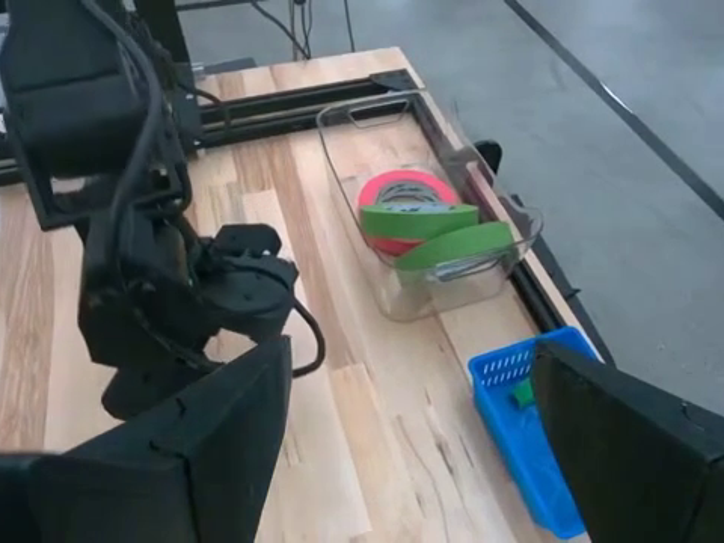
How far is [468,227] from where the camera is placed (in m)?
0.44

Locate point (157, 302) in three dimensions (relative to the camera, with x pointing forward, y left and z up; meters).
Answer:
(0.252, 0.105, -0.016)

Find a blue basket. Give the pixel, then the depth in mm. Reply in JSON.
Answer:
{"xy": [525, 430], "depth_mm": 447}

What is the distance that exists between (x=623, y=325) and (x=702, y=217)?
0.63 metres

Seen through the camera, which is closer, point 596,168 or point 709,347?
point 709,347

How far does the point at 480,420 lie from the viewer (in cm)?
45.7

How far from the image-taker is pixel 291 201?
0.62 m

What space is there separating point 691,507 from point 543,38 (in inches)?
114.21

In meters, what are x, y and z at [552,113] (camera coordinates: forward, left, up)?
(2.142, -0.842, 0.695)

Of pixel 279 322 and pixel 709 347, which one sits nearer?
pixel 279 322

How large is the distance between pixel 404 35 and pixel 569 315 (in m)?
2.39

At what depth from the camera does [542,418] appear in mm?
100

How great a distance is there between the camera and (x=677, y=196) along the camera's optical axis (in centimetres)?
183.2

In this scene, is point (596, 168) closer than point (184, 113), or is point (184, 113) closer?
point (184, 113)

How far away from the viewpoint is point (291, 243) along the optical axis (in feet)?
1.92

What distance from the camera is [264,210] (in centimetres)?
61.6

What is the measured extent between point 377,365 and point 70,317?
330mm

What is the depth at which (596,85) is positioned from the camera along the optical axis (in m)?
2.27
